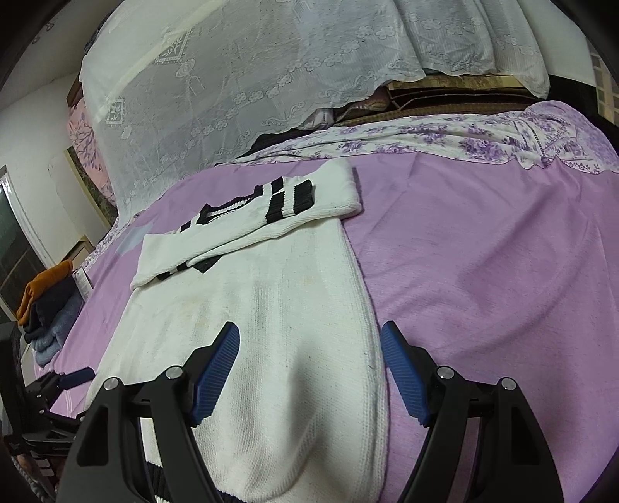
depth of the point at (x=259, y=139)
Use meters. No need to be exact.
0.73 m
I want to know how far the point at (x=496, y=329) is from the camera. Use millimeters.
106 mm
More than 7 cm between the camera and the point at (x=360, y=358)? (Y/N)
Y
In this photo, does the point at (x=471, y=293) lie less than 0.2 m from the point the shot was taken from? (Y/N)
Y
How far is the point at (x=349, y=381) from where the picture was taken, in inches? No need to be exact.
5 in
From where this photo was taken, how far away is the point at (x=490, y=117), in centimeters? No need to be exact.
31 cm
